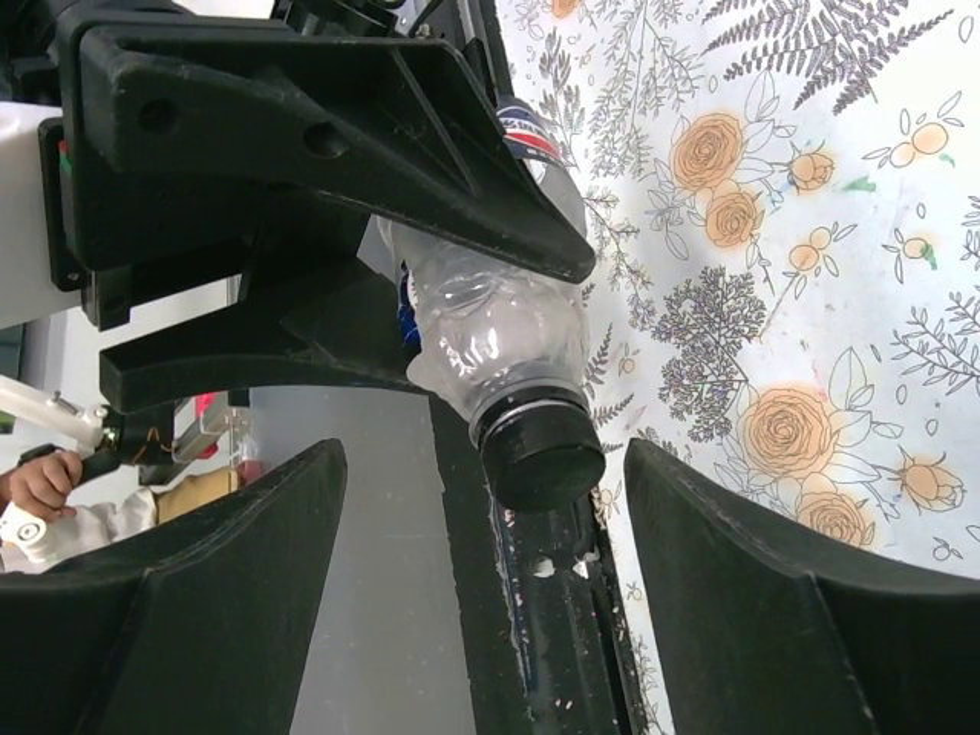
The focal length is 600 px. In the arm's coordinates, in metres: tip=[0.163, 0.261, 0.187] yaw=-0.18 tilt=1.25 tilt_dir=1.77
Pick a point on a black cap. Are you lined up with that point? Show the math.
Black cap: pixel (542, 458)
Spot straight below the gripper: (487, 451)
Offset right in the picture ≈ 0.016 m
Offset up in the picture ≈ -0.002 m
Picture right, in the arm's axes = (cos(yaw), sin(yaw)) = (cos(-0.18), sin(-0.18)) = (0.984, -0.179)
Picture up, in the arm's axes = (-sin(yaw), cos(yaw)) = (0.179, 0.984)
Move = offset right × picture right + offset up × picture up = 0.016 × (0.984, -0.179) + (-0.002) × (0.179, 0.984) = (0.015, -0.005) m
New position = tip + move = (0.163, 0.261) + (0.015, -0.005) = (0.178, 0.256) m
Length of the move = √(0.015² + (-0.005)²) = 0.016 m
Lined up (within 0.02 m)? 0.016 < 0.02, so yes
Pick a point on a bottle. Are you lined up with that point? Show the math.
Bottle: pixel (495, 333)
Spot straight below the gripper: (487, 451)
Offset right in the picture ≈ 0.001 m
Offset up in the picture ≈ 0.031 m
Picture right, in the arm's axes = (cos(yaw), sin(yaw)) = (cos(-0.18), sin(-0.18)) = (0.984, -0.179)
Picture up, in the arm's axes = (-sin(yaw), cos(yaw)) = (0.179, 0.984)
Move = offset right × picture right + offset up × picture up = 0.001 × (0.984, -0.179) + 0.031 × (0.179, 0.984) = (0.007, 0.030) m
New position = tip + move = (0.163, 0.261) + (0.007, 0.030) = (0.170, 0.291) m
Length of the move = √(0.007² + 0.030²) = 0.031 m
Lined up (within 0.02 m)? 0.031 ≥ 0.02, so no
